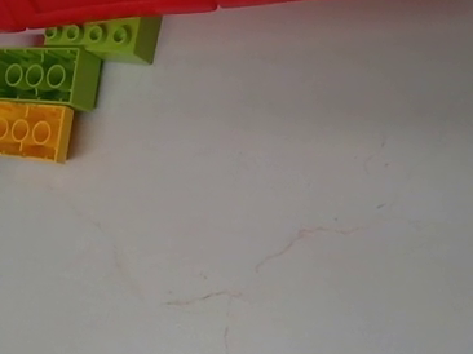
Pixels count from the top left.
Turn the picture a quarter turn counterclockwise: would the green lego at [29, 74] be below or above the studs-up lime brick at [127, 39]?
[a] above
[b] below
b
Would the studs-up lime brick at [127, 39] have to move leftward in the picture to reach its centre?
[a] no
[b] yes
a
